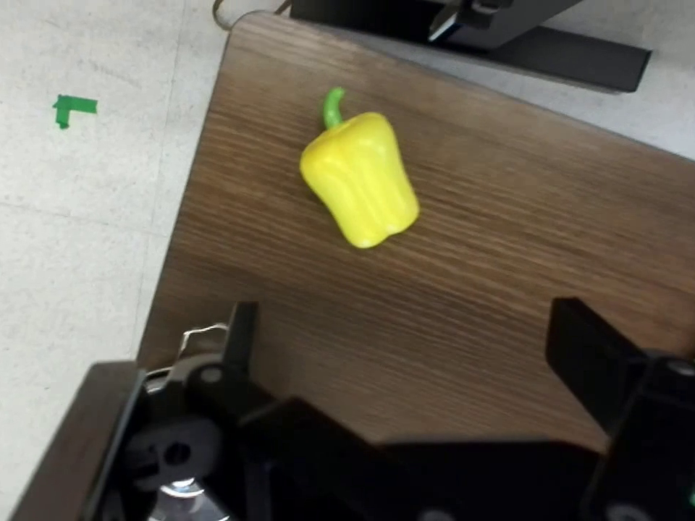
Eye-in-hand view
[request] How much jaw opening does the pepper at (360,177) require (cm)? No need to be exact. Answer in JSON.
[reply] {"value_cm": 4}
[request] Give me the range from the camera to the pepper at (360,177). Measure in cm. No need to be exact. Answer in JSON.
[reply] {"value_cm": 23}
[request] Along its longest axis, how long is the pepper at (360,177) (cm)? No need to be exact. Answer in JSON.
[reply] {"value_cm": 6}
